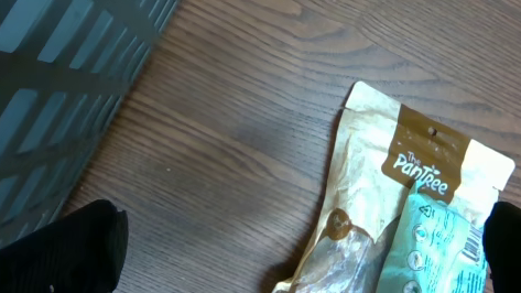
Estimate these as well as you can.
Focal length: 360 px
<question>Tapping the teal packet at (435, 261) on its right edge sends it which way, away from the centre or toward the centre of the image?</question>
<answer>Toward the centre</answer>
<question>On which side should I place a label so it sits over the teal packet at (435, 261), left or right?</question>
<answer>Right</answer>
